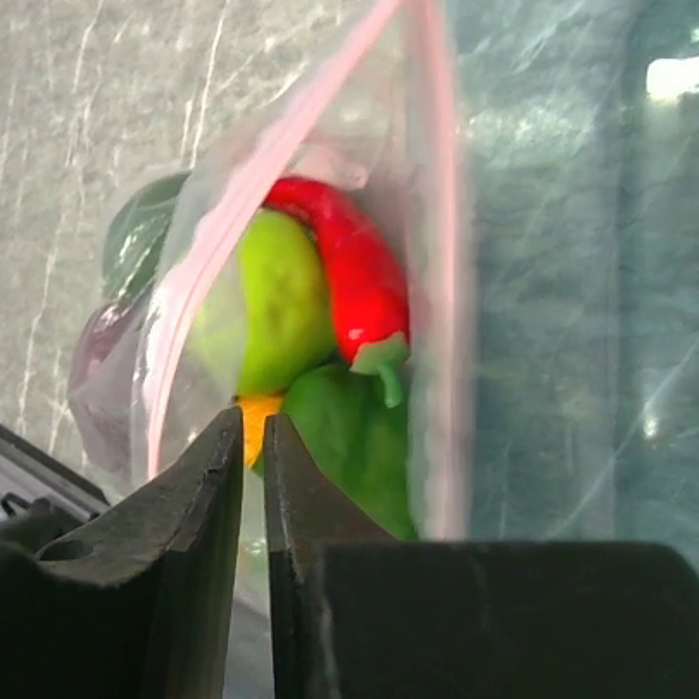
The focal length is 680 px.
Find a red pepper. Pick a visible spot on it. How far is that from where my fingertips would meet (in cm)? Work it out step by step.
Where the fingertips would meet: at (251, 428), depth ~ 14.9 cm
Red pepper: at (368, 282), depth ~ 24.1 cm
Forward = object depth - fingertip depth = 24.1 - 14.9 = 9.2 cm
Right of the fingertips ~ 3.8 cm
Down from the fingertips ~ -4.0 cm
Straight-line distance = sqrt(forward**2 + right**2 + down**2) = sqrt(9.2**2 + 3.8**2 + (-4.0)**2) = 10.7 cm
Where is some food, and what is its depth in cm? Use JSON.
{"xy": [290, 337], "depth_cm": 27.8}
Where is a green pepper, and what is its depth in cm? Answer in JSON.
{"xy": [356, 437], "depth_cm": 25.8}
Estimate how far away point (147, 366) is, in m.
0.135
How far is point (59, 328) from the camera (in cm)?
55.3
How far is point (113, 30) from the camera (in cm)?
44.7
